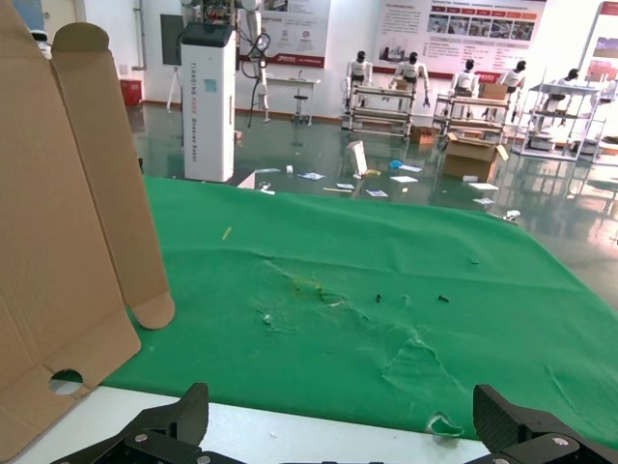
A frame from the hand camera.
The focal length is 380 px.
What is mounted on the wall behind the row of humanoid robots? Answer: Large printed posters are mounted on the wall behind the robots.
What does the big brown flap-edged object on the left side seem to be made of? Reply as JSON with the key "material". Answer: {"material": "cardboard"}
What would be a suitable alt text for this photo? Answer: A robot gripper's view over a covered table in a robotics workspace, with humanoid robots and scattered papers in the background.
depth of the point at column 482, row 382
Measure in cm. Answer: 37.1 cm or so.
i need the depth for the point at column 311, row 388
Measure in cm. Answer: 34.3 cm.
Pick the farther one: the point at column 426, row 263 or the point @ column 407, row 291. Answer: The point at column 426, row 263, by depth.
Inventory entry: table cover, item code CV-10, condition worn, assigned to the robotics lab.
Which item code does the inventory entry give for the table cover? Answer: The inventory entry gives the item code CV-10.
